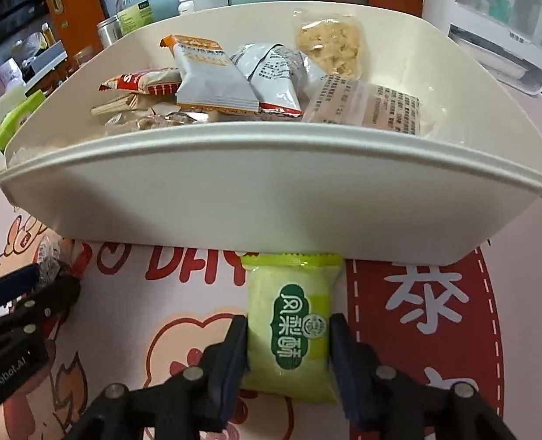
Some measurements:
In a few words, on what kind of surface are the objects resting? A red and pale patterned tabletop or covering
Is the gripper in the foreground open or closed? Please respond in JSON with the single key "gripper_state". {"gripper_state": "open"}
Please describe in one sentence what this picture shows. A black gripper is positioned around a small green packet on a red and pale patterned surface, in front of a large cream-coloured container holding several assorted packets.
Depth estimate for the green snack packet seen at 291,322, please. 0.103 m
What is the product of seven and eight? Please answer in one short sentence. The product of seven and eight is fifty-six.
